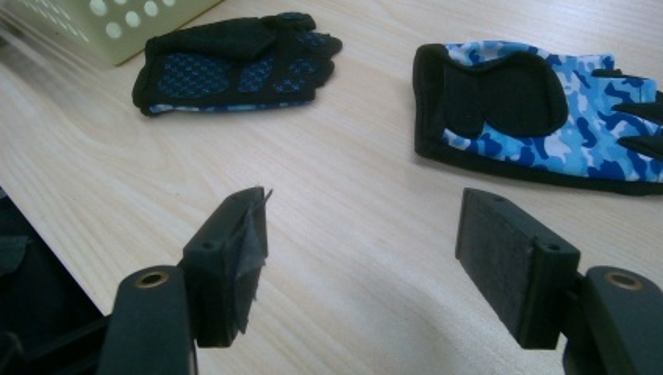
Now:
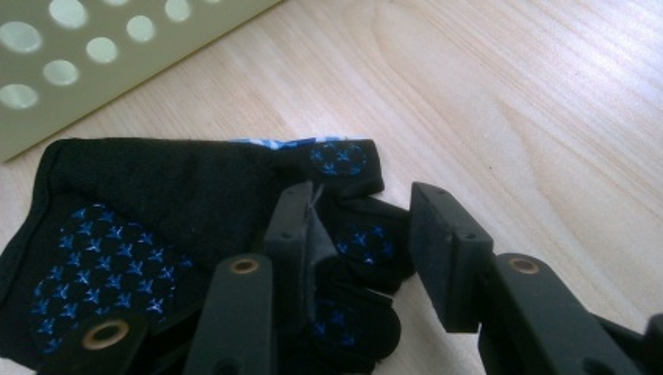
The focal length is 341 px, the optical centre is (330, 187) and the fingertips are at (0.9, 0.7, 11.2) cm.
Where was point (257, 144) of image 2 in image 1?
[251, 17]
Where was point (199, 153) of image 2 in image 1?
[223, 23]
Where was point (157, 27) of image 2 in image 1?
out of view
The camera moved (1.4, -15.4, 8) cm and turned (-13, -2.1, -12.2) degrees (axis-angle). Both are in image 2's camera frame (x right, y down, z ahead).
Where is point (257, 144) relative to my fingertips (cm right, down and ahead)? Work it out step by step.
Same point in image 1: (251, 17)
Lens distortion: small
Corrected for the turn = (251, 17) rotated by (13, 2.1, 12.2) degrees = (305, -107)
Parallax in y = -107 - 144 = -251 px
Pixels from centre = -107 - 187 = -294 px
Depth = (focal length * move down - pixels from centre * move ahead) / parallax = (341 * (-15.4) - (-294) * 8) / (-251) = (-5251.4 - (-2352)) / (-251) = -2899.4 / (-251) = 11.6 cm
Right of the camera = (x - centre x) * depth / focal length = (257 - 330) * 11.6 / 341 = -2.5 cm
Down from the camera = (y - centre y) * depth / focal length = (144 - 187) * 11.6 / 341 = -1.5 cm
Offset = (right, down, depth) - fingertips = (-2.5, -1.5, 11.6) - (0.9, 0.7, 11.2) = (-3.4, -2.2, 0.4) cm
Would the fingertips close on that exact spot? no
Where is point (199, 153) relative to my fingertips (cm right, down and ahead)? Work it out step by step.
Same point in image 1: (223, 23)
Lens distortion: small
Corrected for the turn = (223, 23) rotated by (13, 2.1, 12.2) degrees = (272, -105)
Parallax in y = -105 - 153 = -258 px
Pixels from centre = -105 - 187 = -292 px
Depth = (focal length * move down - pixels from centre * move ahead) / parallax = (341 * (-15.4) - (-292) * 8) / (-258) = (-5251.4 - (-2336)) / (-258) = -2915.4 / (-258) = 11.3 cm
Right of the camera = (x - centre x) * depth / focal length = (199 - 330) * 11.3 / 341 = -4.3 cm
Down from the camera = (y - centre y) * depth / focal length = (153 - 187) * 11.3 / 341 = -1.1 cm
Offset = (right, down, depth) - fingertips = (-4.3, -1.1, 11.3) - (0.9, 0.7, 11.2) = (-5.2, -1.8, 0.1) cm
Would the fingertips close on that exact spot? no
